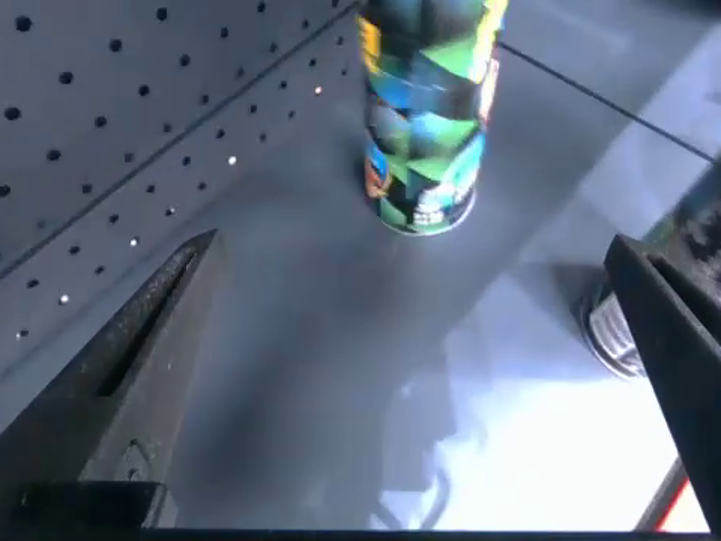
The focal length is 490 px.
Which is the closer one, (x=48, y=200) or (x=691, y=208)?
(x=691, y=208)

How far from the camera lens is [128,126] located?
24.0 centimetres

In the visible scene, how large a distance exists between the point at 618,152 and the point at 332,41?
7.65 inches

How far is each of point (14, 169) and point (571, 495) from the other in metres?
0.28

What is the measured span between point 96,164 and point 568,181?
26.2cm

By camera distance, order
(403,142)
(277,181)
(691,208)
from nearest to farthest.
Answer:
(691,208) < (403,142) < (277,181)

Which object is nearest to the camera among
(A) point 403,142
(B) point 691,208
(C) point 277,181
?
(B) point 691,208

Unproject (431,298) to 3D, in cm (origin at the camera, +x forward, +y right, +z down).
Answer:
(27.3, 4.0, 1.5)

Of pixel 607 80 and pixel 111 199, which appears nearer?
pixel 111 199

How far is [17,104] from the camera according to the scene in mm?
197

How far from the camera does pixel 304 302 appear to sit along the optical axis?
0.901 feet

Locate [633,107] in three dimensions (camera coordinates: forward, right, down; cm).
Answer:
(33.1, 18.5, -11.1)

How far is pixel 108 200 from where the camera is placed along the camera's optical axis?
0.838ft

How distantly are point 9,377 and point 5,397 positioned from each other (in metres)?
0.01

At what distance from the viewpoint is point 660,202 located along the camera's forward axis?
296mm

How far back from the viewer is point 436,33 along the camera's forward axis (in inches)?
6.97

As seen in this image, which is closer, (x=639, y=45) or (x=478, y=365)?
(x=478, y=365)

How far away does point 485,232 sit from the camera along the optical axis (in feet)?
0.95

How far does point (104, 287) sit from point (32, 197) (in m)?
0.07

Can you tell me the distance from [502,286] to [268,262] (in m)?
0.13

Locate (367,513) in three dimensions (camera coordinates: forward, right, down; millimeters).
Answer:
(226, 3, 111)

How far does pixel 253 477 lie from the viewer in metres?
0.23

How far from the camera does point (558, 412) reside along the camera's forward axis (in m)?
0.24
